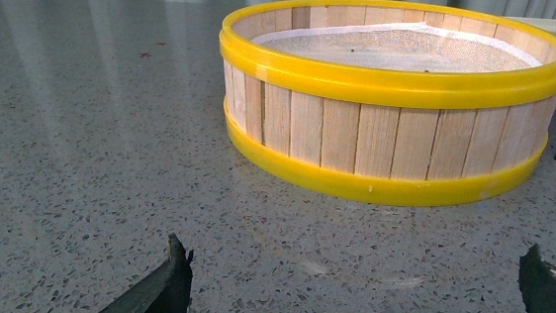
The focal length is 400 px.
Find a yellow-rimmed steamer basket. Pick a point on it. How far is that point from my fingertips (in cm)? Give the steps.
Where the fingertips would meet: at (350, 268), depth ≈ 10.2 cm
Yellow-rimmed steamer basket: at (383, 135), depth ≈ 18.0 cm
Ahead = object depth − fingertip depth = 18.0 − 10.2 = 7.8 cm
Right of the fingertips ≈ 2.2 cm
Down from the fingertips ≈ -4.4 cm
Distance = √(ahead² + right² + down²) = √(7.8² + 2.2² + (-4.4)²) = 9.2 cm
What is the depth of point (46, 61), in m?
0.383
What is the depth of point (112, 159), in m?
0.227
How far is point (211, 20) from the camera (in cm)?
59.7
